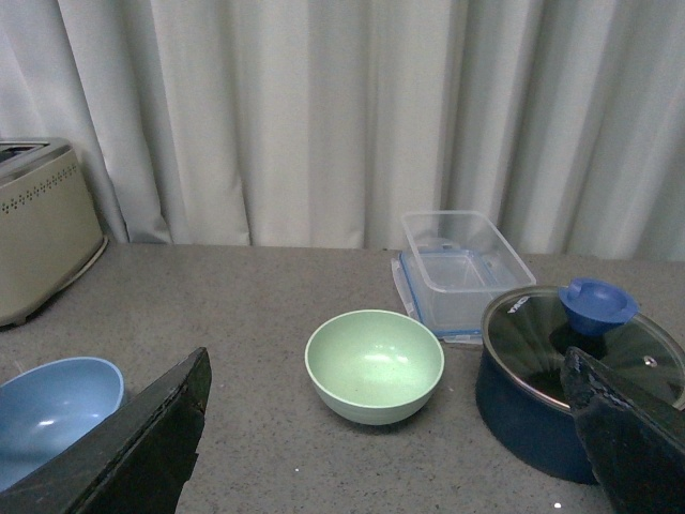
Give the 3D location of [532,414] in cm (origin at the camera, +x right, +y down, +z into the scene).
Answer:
(15.1, 12.2, 33.8)

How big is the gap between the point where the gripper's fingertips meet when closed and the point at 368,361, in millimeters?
372

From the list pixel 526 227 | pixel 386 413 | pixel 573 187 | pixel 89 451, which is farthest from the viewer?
pixel 526 227

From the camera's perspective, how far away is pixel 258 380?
1.495ft

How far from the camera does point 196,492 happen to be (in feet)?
1.148

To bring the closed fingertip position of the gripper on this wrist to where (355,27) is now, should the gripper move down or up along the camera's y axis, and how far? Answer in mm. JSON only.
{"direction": "up", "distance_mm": 324}

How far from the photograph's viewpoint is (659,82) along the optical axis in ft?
1.816

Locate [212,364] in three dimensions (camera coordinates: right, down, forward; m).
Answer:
(-0.146, 0.115, 0.478)

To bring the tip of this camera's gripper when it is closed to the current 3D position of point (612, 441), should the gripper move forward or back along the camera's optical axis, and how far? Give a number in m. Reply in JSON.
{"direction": "back", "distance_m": 0.017}

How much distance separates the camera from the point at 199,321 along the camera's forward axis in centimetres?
54.3

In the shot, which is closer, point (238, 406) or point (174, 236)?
point (238, 406)

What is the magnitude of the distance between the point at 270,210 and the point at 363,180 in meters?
0.154

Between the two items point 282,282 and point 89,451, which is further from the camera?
point 282,282

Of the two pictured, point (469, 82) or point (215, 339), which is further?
point (469, 82)

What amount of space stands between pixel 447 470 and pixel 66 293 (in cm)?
55.8

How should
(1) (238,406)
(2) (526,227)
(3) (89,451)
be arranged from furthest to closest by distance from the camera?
1. (2) (526,227)
2. (1) (238,406)
3. (3) (89,451)

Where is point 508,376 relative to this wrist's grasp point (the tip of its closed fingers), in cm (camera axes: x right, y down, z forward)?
(12.6, 7.0, 24.3)

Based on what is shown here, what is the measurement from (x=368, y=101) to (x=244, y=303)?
1.086 ft

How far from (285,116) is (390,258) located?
264 mm

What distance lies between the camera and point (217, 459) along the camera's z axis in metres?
0.375

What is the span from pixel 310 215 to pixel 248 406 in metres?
0.331

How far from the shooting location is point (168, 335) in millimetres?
522

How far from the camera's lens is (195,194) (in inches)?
25.84

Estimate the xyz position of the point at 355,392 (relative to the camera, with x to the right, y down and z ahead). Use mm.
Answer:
(13, 132, 434)

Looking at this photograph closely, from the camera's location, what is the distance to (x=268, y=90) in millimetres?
579

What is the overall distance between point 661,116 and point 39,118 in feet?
2.860

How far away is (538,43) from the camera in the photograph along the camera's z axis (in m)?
0.571
